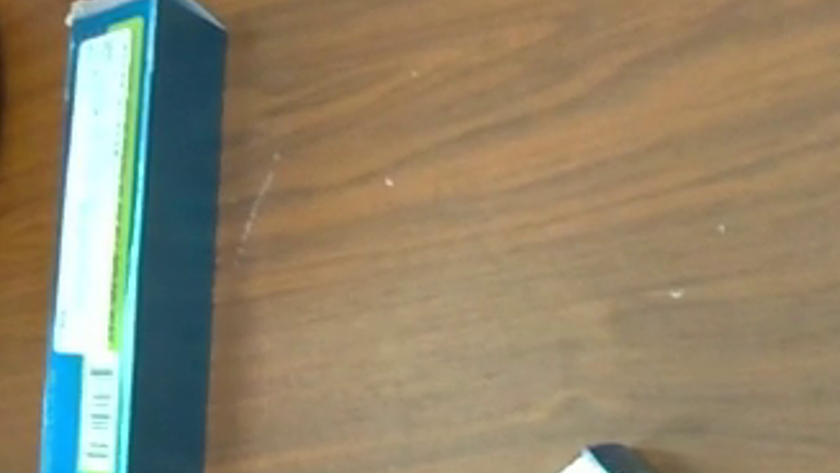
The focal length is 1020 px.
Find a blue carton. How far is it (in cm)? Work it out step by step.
Pixel: (129, 335)
Opposite edges: (58, 234), (214, 244)
Size in pixels = sqrt((214 - 58)^2 + (244 - 234)^2) = 156 px
Actual size ≈ 5.9 cm
Depth = focal length * actual size / size in pixels = 1020 * 5.9 / 156 = 38.6 cm
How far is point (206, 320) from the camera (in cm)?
38.7
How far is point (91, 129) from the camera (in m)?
0.38
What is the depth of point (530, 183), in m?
0.31
